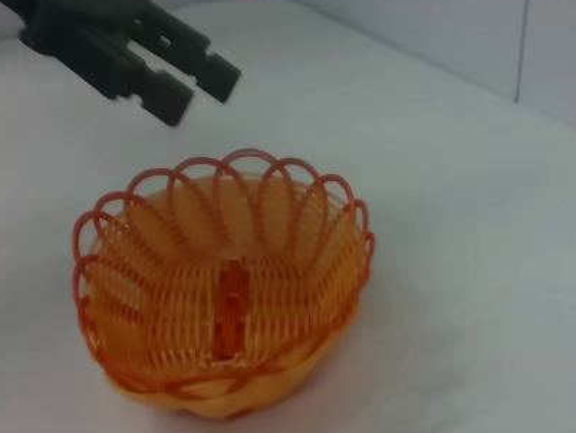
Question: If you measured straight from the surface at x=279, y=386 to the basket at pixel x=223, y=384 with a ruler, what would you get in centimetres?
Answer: 3.3 cm

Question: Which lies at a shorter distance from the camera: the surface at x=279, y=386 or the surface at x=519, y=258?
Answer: the surface at x=279, y=386

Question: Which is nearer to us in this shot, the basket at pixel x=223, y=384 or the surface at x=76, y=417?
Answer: the basket at pixel x=223, y=384

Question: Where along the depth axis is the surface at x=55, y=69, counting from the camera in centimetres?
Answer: 72.9 cm

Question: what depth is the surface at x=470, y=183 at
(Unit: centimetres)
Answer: 51.3 cm

